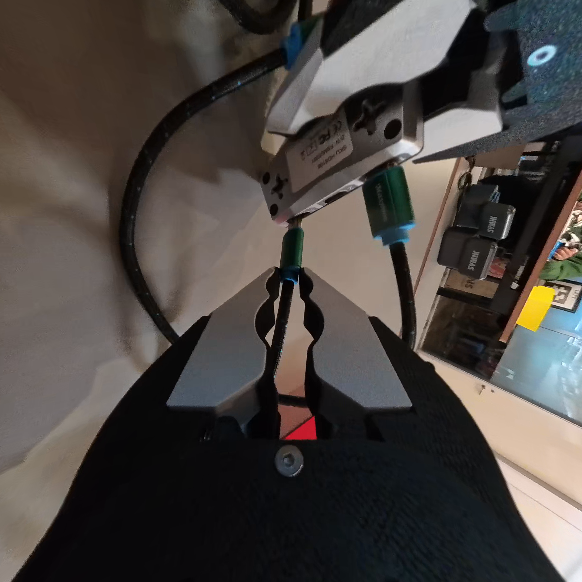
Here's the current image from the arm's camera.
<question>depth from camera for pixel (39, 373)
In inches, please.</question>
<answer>4.7 inches</answer>
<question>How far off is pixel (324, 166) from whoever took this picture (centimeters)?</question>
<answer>11.7 centimeters</answer>
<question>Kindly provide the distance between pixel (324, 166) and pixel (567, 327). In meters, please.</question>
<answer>4.076 meters</answer>
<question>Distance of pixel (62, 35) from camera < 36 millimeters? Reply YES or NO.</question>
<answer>NO</answer>
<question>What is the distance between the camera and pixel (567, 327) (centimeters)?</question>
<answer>274.0 centimeters</answer>
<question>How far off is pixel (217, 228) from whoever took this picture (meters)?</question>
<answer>0.157 meters</answer>
